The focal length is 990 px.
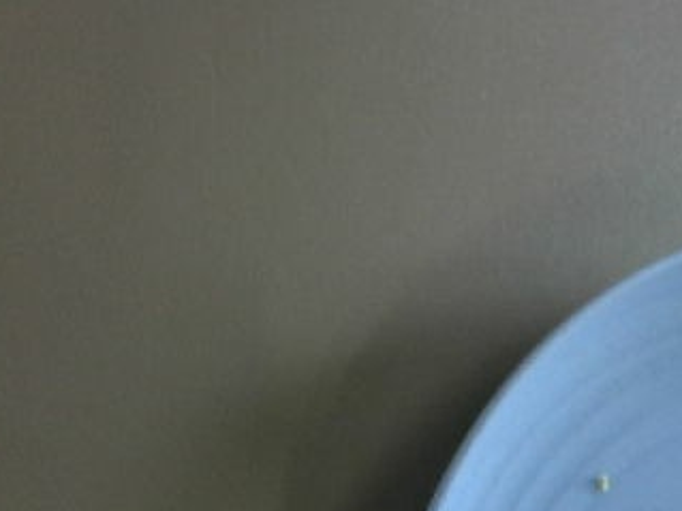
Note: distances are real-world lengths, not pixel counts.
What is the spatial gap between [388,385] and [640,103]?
0.321ft

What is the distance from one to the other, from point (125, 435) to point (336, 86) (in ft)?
0.291

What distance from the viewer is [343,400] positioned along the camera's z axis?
219 mm

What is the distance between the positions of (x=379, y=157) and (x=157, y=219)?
52mm

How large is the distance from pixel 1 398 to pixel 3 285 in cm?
2.2

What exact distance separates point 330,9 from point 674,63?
0.092 metres

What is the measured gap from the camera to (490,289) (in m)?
0.232

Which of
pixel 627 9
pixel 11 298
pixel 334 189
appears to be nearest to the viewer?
pixel 11 298

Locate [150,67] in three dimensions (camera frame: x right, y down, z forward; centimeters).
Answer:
(-4.0, -4.0, 21.5)

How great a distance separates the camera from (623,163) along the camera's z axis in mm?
246

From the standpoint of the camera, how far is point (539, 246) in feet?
0.777

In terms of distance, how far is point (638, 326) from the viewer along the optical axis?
8.62 inches

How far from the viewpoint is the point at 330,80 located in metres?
0.226

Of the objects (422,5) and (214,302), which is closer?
(214,302)

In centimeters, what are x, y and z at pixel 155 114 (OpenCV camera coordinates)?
(-3.9, -3.0, 21.4)

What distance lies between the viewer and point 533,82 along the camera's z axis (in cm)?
24.1

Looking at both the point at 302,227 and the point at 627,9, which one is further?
the point at 627,9

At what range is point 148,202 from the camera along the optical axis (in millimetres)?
212

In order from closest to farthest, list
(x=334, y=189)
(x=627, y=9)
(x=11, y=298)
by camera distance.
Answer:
(x=11, y=298) → (x=334, y=189) → (x=627, y=9)

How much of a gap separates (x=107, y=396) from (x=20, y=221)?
39 millimetres

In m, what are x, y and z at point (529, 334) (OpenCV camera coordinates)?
(0.045, 0.019, 0.234)

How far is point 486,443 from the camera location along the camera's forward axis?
199 millimetres
